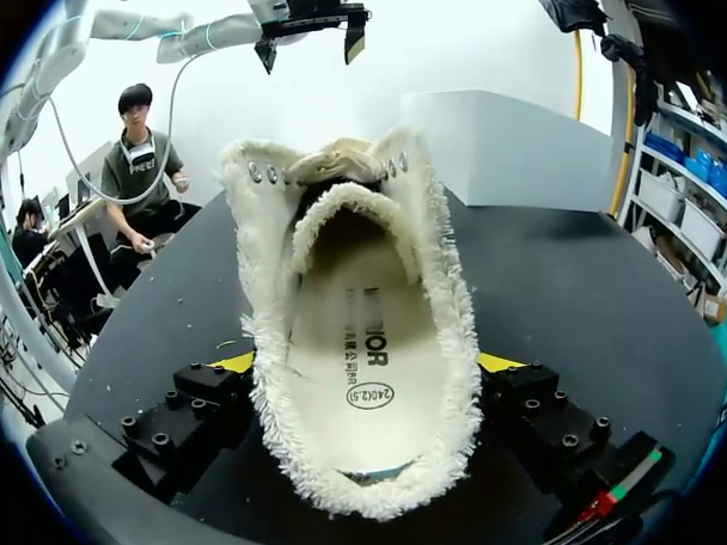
How far from the camera would you say the pale printed insole located at (356, 353) is?
Answer:
The distance from the camera to the pale printed insole located at (356, 353) is 96 millimeters.
Depth of the spot at (537, 91) from the viewer?
Answer:
The spot at (537, 91) sits 997 millimeters from the camera.
Is the spot at (221, 375) more remote from the camera than the tongue located at (333, 163)?
Answer:
Nope.
Camera-to-spot at (333, 297) range?
Answer:
The distance from the camera to the spot at (333, 297) comes out to 118 millimeters.
Is the separation between the spot at (480, 60) and the camera under 2000 millimeters?
Answer:
Yep.
Which is the more faraway one, the spot at (417, 83) or the spot at (202, 428)?
Answer:
From the camera's viewpoint, the farther of the spot at (417, 83) and the spot at (202, 428) is the spot at (417, 83).
